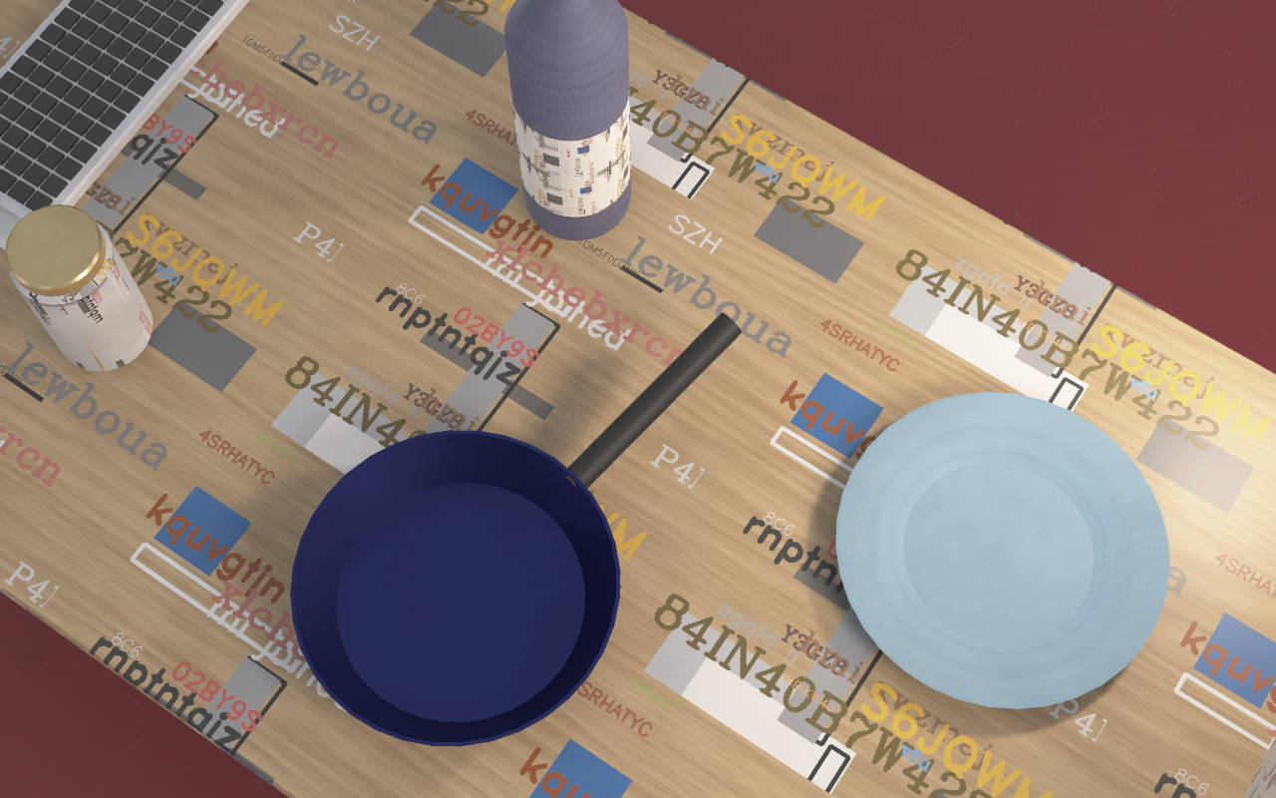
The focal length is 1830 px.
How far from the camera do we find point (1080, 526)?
4.547 feet

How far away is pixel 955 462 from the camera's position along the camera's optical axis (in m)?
1.405

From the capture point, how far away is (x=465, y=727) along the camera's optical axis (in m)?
1.315

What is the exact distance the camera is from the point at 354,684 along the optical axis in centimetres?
132.7

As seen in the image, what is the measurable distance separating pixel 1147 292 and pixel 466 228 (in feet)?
3.486

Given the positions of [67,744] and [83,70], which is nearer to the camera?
[83,70]

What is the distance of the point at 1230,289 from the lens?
2234 mm

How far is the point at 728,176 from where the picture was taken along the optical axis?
1.512 meters

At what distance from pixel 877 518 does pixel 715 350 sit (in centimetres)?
17.7

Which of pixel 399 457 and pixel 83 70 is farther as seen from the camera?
pixel 83 70

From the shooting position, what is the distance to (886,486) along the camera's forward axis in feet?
4.563

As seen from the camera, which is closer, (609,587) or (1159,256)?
(609,587)

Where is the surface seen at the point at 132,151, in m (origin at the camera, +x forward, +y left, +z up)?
(1.524, 0.422, 0.207)

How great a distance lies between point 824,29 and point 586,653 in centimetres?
128.5

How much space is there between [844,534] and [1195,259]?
1.065 meters

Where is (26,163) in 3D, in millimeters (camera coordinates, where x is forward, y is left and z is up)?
(1500, 502, 194)

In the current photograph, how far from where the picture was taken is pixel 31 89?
1528mm
